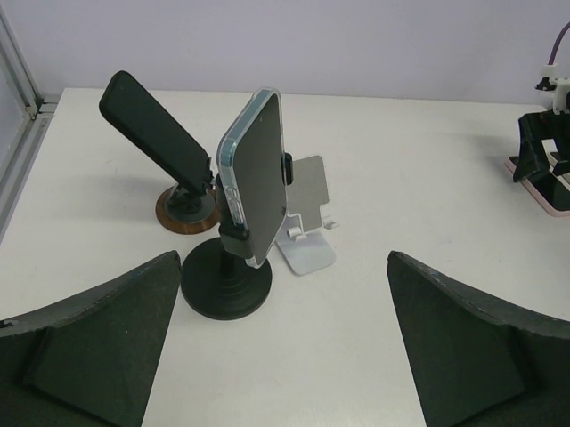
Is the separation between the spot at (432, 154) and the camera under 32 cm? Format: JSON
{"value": false}
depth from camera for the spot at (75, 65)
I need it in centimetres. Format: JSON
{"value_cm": 62.2}
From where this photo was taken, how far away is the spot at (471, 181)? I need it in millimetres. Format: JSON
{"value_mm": 633}
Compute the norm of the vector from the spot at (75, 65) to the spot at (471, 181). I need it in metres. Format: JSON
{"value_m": 0.748}
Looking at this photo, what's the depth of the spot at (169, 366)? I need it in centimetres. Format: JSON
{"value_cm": 36.4}
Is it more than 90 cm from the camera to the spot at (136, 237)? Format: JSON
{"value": false}
